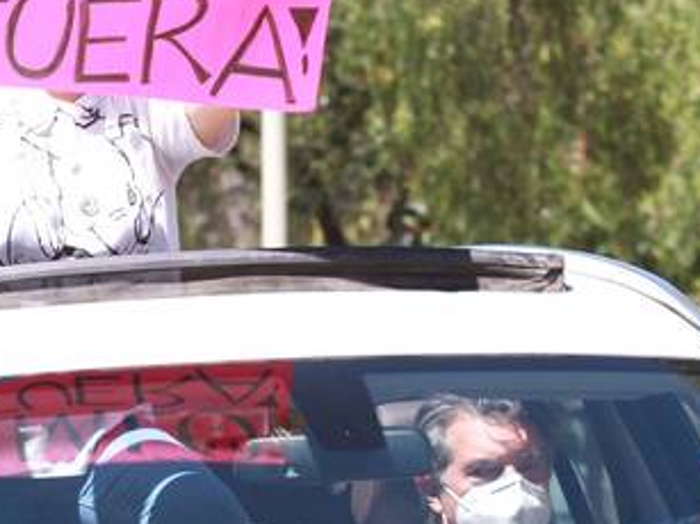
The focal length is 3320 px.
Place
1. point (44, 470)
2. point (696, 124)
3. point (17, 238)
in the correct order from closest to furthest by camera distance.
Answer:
point (44, 470) → point (17, 238) → point (696, 124)

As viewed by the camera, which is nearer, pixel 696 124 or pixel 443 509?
pixel 443 509

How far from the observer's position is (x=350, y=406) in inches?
181

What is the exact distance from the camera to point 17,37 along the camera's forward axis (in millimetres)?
5956

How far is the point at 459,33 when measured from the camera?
22.5 metres

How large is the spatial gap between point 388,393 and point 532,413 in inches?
11.0

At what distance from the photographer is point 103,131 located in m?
6.10

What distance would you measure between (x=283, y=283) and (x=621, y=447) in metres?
0.61

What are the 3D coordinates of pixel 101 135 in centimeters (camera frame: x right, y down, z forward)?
(-45, -23, 607)

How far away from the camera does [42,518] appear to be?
441cm

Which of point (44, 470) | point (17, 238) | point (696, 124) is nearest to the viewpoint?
point (44, 470)

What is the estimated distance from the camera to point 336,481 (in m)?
4.57

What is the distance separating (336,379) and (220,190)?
2833 centimetres

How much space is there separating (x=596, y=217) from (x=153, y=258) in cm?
1917

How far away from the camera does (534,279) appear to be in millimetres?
5029

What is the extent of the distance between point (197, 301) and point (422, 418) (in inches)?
14.3

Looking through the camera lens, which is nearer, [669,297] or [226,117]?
[669,297]

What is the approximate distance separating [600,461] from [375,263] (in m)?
0.46

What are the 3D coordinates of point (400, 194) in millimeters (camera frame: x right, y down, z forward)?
(488, -655, 32373)

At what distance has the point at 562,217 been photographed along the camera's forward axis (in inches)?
928

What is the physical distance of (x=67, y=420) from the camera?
451 cm

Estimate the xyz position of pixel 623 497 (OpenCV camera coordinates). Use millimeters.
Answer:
(410, 354, 4992)
